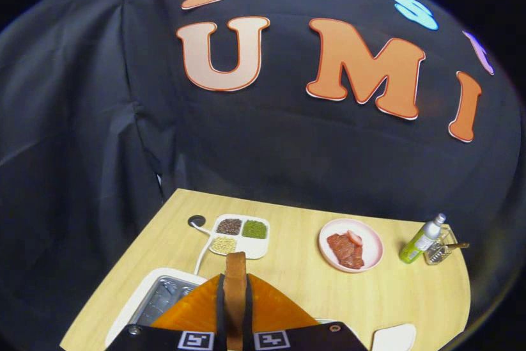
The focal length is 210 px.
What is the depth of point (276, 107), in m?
0.59
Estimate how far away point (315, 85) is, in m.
0.50
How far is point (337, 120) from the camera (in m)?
0.54
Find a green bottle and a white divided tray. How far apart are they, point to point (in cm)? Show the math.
Green bottle: at (406, 254), depth ≈ 43.5 cm
White divided tray: at (253, 245), depth ≈ 51.4 cm
Offset across the image ≈ 46.3 cm
Depth offset = 51.4 - 43.5 = 7.9 cm
Total distance = √(offset across the image² + depth offset²) = √(46.3² + 7.9²) = 47.0 cm
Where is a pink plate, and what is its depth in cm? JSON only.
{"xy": [339, 225], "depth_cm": 57.0}
